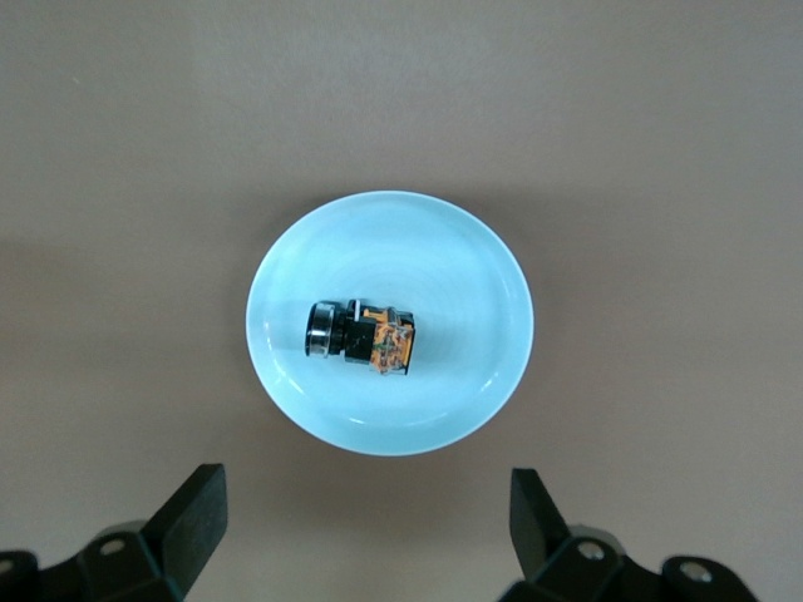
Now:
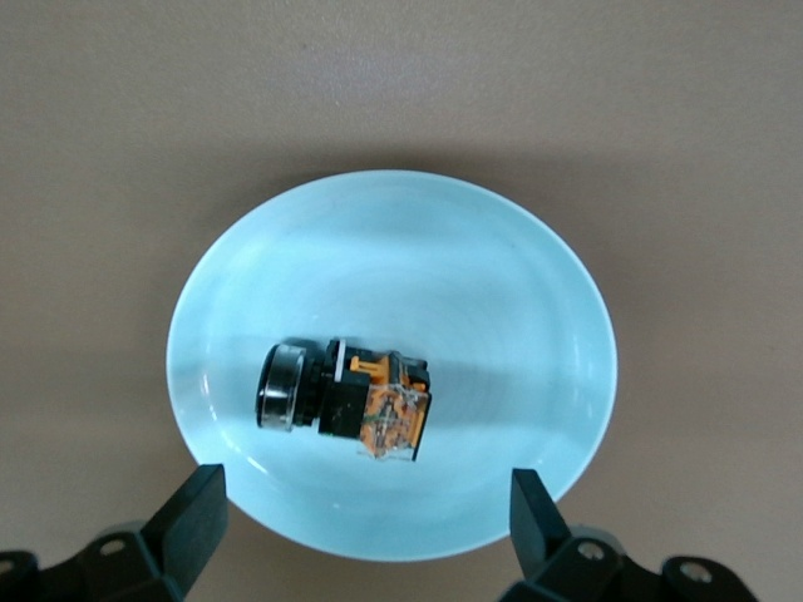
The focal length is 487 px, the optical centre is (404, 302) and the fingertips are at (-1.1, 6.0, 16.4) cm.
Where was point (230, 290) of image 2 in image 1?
[284, 270]
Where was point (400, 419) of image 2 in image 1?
[396, 346]
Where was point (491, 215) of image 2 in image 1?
[453, 220]
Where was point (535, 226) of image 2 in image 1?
[481, 228]
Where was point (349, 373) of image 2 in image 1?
[363, 317]
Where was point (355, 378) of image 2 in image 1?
[367, 320]
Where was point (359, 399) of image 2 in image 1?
[370, 333]
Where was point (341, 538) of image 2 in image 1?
[359, 439]
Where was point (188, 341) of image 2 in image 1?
[259, 305]
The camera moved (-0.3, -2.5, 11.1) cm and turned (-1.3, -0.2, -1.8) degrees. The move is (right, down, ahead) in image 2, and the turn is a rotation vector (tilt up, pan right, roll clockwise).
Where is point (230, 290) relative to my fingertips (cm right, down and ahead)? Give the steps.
Match in image 1: (284, 270)
Lens distortion: small
With the camera's turn undone = (284, 270) rotated by (1.3, 0.2, 1.8) degrees = (287, 255)
Disparity in x = 287 - 230 = 57 px
Pixels from centre = 287 - 404 = -117 px
Depth = (focal length * move right - pixels from centre * move ahead) / disparity = (487 * (-0.3) - (-117) * 11.1) / 57 = (-146.1 - (-1298.7)) / 57 = 1152.6 / 57 = 20.2 cm
Right of the camera = (x - centre x) * depth / focal length = (230 - 404) * 20.2 / 487 = -7.2 cm
Down from the camera = (y - centre y) * depth / focal length = (290 - 302) * 20.2 / 487 = -0.5 cm
Offset = (right, down, depth) - fingertips = (-7.2, -0.5, 20.2) - (-1.1, 6.0, 16.4) = (-6.1, -6.5, 3.8) cm
If I closed now, would that point be between the fingertips? no
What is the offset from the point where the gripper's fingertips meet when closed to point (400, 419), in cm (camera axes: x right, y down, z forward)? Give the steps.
Match in image 1: (396, 346)
Lens distortion: small
With the camera's turn undone = (396, 346) rotated by (1.3, 0.2, 1.8) degrees = (397, 335)
Disparity in y = 335 - 419 = -84 px
Pixels from centre = 335 - 302 = 33 px
Depth = (focal length * move down - pixels from centre * move ahead) / disparity = (487 * (-2.5) - 33 * 11.1) / (-84) = (-1217.5 - 366.3) / (-84) = -1583.8 / (-84) = 18.9 cm
Right of the camera = (x - centre x) * depth / focal length = (400 - 404) * 18.9 / 487 = -0.2 cm
Down from the camera = (y - centre y) * depth / focal length = (419 - 302) * 18.9 / 487 = 4.5 cm
Offset = (right, down, depth) - fingertips = (-0.2, 4.5, 18.9) - (-1.1, 6.0, 16.4) = (0.9, -1.5, 2.5) cm
If I closed now, would that point be between the fingertips? no
